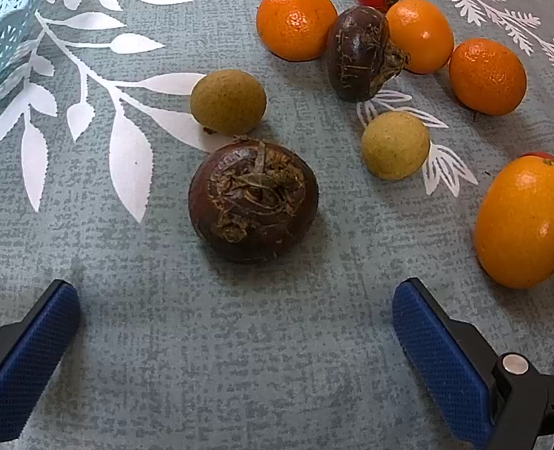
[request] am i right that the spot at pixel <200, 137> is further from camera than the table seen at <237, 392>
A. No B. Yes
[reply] B. Yes
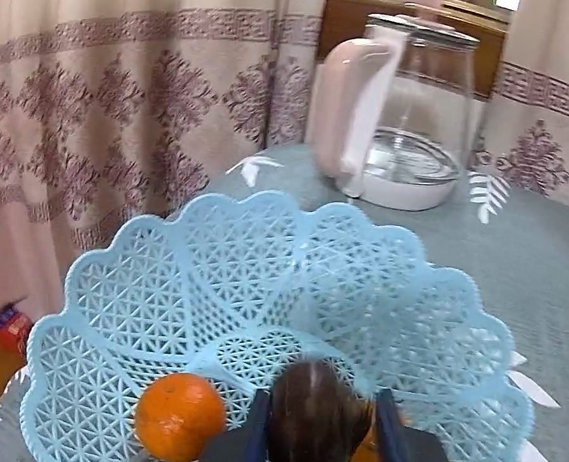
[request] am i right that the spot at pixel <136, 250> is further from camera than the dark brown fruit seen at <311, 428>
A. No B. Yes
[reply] B. Yes
